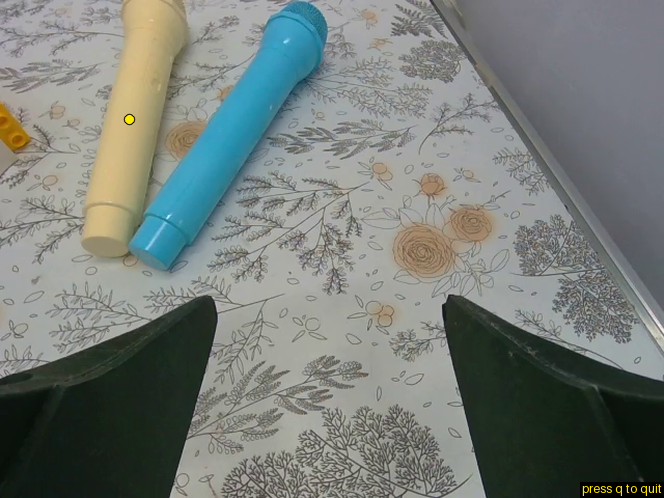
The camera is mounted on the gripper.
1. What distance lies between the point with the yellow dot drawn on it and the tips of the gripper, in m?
0.199 meters
